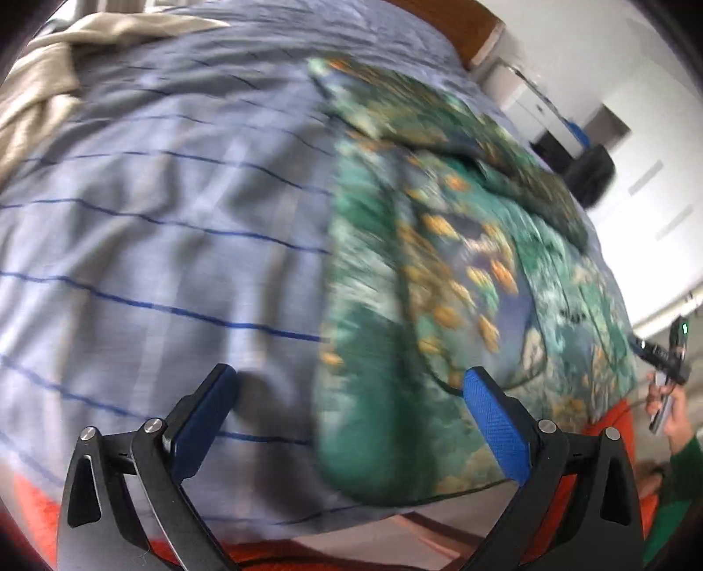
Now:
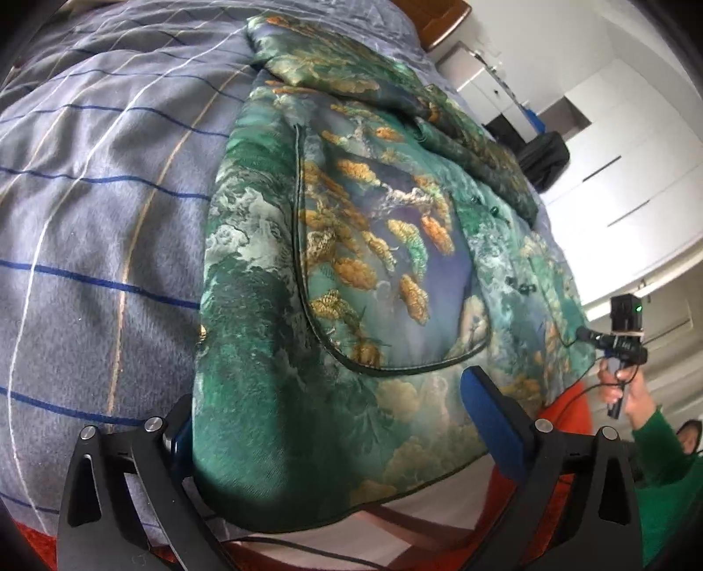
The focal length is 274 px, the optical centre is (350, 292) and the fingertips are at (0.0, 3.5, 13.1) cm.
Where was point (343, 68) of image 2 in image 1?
[414, 121]
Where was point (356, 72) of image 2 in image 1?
[424, 122]
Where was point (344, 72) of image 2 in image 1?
[415, 125]
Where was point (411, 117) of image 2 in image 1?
[472, 159]
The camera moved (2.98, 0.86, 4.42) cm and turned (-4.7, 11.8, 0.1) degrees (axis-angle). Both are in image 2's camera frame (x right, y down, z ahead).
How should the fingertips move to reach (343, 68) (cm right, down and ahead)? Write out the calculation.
In image 1: (414, 121)
Lens distortion: too large to triangulate
Estimated depth: about 19.2 cm
Right of the camera: about -0.6 cm
Down from the camera: about -20.8 cm
From the fingertips = (right, down, depth) - fingertips = (-0.6, -20.8, 19.2) - (0.0, 3.5, 13.1) = (-0.6, -24.3, 6.1) cm
Is that point where the fingertips would close? no
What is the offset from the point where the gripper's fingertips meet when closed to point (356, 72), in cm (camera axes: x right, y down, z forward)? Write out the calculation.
In image 1: (424, 122)
Lens distortion: too large to triangulate
Estimated depth: about 20.1 cm
Right of the camera: about 0.6 cm
Down from the camera: about -21.2 cm
From the fingertips = (right, down, depth) - fingertips = (0.6, -21.2, 20.1) - (0.0, 3.5, 13.1) = (0.6, -24.7, 7.0) cm
Is that point where the fingertips would close? no
